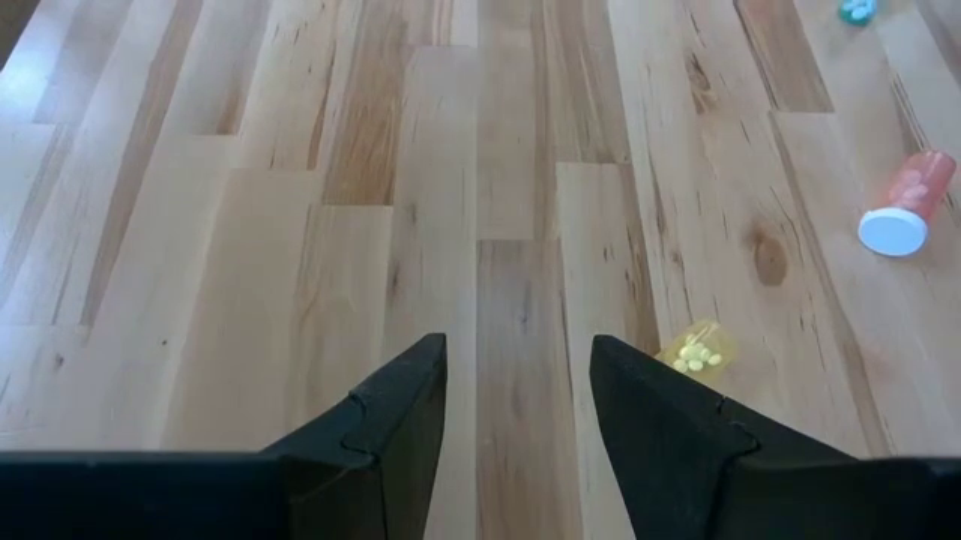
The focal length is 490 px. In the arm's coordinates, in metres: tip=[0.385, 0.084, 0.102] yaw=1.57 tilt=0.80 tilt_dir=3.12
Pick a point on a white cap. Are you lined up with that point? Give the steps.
White cap: at (892, 231)
Spot straight below the gripper: (502, 431)
Error right in the picture: about 0.200 m
Error up in the picture: about 0.095 m
Picture right, in the arm's axes = (cos(yaw), sin(yaw)) = (cos(1.57), sin(1.57)) = (0.001, 1.000)
Picture up, in the arm's axes = (-sin(yaw), cos(yaw)) = (-1.000, 0.001)
Move = error right * picture right + error up * picture up = 0.200 * (0.001, 1.000) + 0.095 * (-1.000, 0.001) = (-0.095, 0.200) m
Target = tip + move = (0.385, 0.084) + (-0.095, 0.200) = (0.290, 0.284) m
Distance to move = sqrt((-0.095)^2 + 0.200^2) = 0.221 m
Lined up (within 0.02 m)? 0.221 >= 0.02, so no
